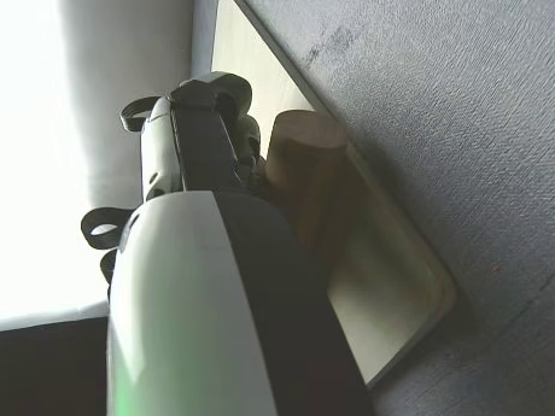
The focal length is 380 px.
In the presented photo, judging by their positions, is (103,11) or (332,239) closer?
(332,239)

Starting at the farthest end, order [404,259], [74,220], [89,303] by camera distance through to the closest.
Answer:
[89,303], [74,220], [404,259]

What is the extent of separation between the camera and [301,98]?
0.559ft

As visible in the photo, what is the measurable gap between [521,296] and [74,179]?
1.383 ft

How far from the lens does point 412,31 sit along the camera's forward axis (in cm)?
11.7

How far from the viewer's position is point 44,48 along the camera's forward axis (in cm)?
32.4

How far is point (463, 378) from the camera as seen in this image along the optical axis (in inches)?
4.18

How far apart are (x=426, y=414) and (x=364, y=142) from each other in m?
0.098

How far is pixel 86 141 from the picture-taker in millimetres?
383

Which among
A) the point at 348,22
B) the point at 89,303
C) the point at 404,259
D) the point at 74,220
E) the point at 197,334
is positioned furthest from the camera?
the point at 89,303

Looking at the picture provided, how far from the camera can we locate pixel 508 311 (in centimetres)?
9.3

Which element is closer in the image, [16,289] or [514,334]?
[514,334]

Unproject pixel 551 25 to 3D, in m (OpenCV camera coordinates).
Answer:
(0.057, -0.038, 0.081)

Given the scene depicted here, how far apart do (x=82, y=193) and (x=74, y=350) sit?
0.847 feet

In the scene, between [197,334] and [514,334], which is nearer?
[197,334]

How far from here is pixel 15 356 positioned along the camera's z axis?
501 millimetres

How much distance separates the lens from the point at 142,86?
14.26 inches

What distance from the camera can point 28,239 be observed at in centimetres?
43.7

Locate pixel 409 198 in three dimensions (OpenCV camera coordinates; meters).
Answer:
(0.042, -0.003, 0.123)

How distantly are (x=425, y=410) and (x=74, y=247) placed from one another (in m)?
0.455

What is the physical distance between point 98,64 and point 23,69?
61mm

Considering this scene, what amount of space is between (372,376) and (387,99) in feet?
0.329

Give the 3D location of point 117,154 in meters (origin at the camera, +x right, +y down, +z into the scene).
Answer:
(-0.164, -0.054, 0.400)
